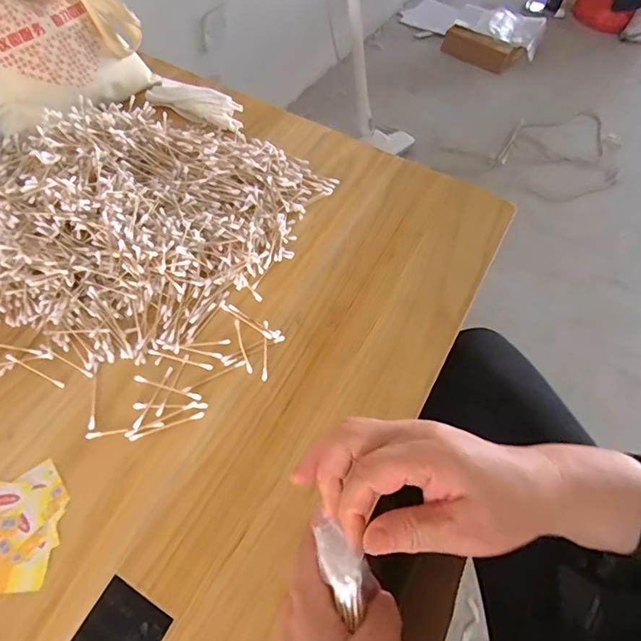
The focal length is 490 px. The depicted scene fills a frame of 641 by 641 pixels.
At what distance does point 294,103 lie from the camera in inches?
61.23

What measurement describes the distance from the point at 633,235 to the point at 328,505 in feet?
5.600

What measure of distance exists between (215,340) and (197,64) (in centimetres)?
89.0

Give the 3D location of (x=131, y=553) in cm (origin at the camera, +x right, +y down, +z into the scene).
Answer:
(-16.3, 19.8, 42.9)

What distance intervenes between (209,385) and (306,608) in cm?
26.7

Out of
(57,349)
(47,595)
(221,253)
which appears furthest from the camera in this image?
(221,253)

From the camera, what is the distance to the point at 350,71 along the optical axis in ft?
4.746

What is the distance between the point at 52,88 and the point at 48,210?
0.218 metres

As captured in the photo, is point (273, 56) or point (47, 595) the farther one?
point (273, 56)

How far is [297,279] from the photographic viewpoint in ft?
1.987

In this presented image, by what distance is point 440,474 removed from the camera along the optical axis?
28.3cm

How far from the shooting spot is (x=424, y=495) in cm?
29.4

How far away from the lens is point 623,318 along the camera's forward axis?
1.424 metres

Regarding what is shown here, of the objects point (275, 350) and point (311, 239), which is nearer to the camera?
point (275, 350)

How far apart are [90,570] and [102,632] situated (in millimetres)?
46

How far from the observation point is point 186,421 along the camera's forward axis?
1.624ft

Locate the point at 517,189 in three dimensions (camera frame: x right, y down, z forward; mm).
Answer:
(614, -415, 1570)

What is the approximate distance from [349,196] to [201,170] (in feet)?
0.697

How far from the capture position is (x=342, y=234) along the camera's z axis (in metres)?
0.647

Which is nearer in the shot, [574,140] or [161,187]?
[161,187]

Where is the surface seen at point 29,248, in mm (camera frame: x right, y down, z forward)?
(-341, -84, 545)

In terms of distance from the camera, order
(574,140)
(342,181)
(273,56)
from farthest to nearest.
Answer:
(574,140) > (273,56) > (342,181)

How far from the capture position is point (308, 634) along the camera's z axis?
284 mm
